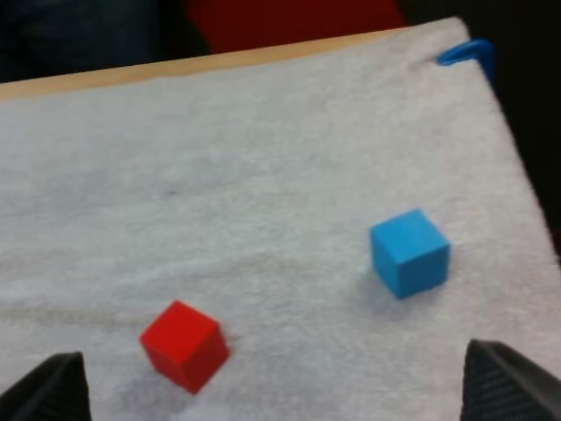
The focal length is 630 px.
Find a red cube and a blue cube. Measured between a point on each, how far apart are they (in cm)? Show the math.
Red cube: pixel (184, 345), depth ≈ 38.9 cm
Blue cube: pixel (410, 252), depth ≈ 39.8 cm
Offset in the image plane ≈ 15.4 cm
Depth offset = 39.8 - 38.9 = 0.9 cm
Total distance = sqrt(offset in the image plane^2 + depth offset^2) = sqrt(15.4^2 + 0.9^2) = 15.4 cm
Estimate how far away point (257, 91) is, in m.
0.616
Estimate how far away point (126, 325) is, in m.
0.455
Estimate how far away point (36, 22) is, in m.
0.744
